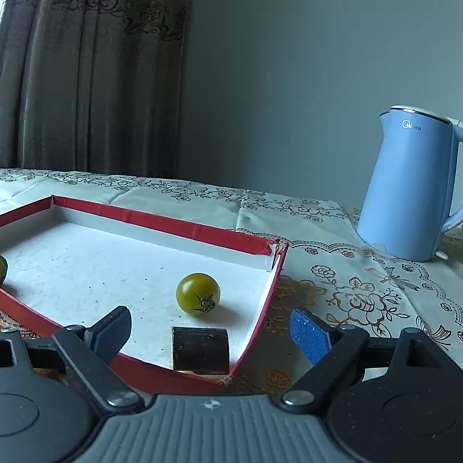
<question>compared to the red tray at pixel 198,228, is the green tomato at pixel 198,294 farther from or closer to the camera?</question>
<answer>Closer.</answer>
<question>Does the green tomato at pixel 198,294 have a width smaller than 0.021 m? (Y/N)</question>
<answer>N.</answer>
